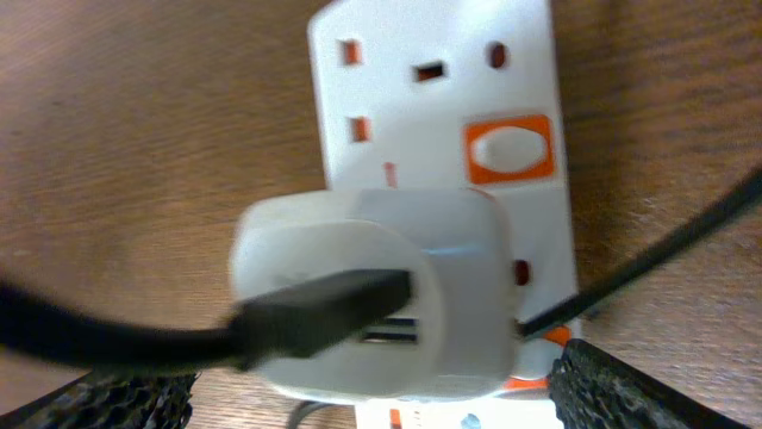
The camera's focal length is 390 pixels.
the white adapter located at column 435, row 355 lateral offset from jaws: right 11 mm
